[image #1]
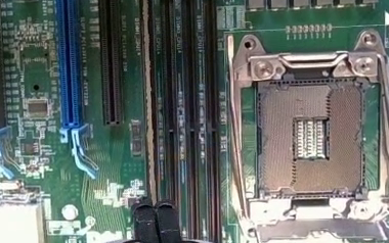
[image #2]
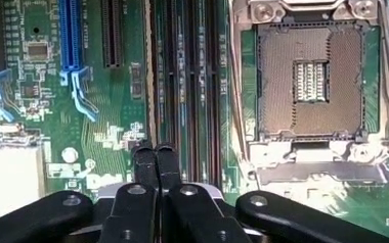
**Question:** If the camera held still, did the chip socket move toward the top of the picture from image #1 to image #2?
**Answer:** yes

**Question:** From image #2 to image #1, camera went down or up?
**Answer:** up

